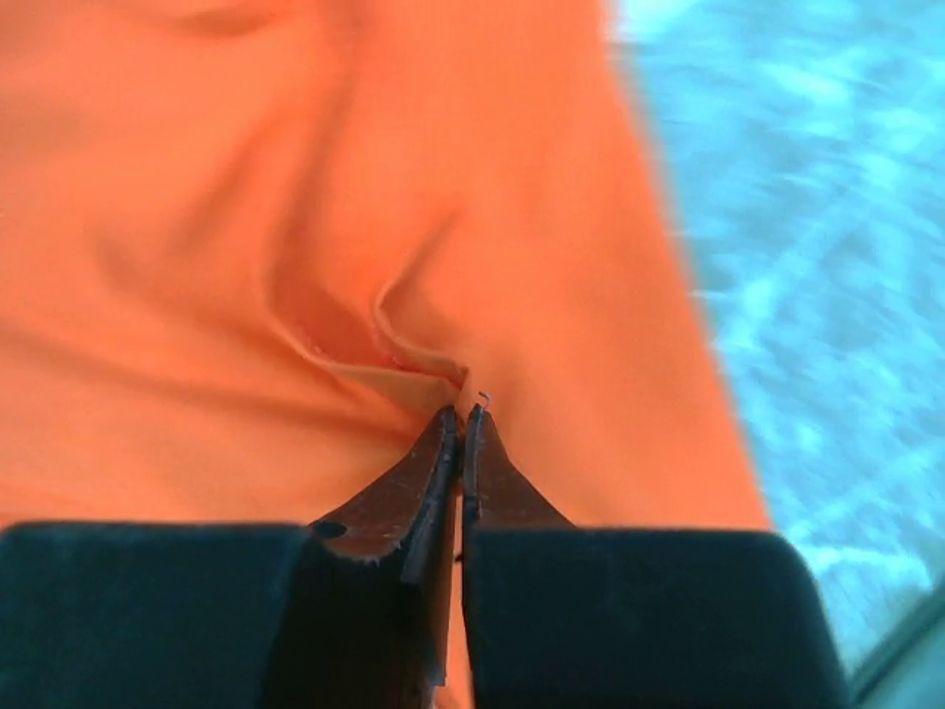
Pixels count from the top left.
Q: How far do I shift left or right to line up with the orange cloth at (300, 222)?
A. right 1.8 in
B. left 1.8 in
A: B
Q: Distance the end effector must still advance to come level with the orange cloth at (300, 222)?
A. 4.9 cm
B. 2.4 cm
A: A
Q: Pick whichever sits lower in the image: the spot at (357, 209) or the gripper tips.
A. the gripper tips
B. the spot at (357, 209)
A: A
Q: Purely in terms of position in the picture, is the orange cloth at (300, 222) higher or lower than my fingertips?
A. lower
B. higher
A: B
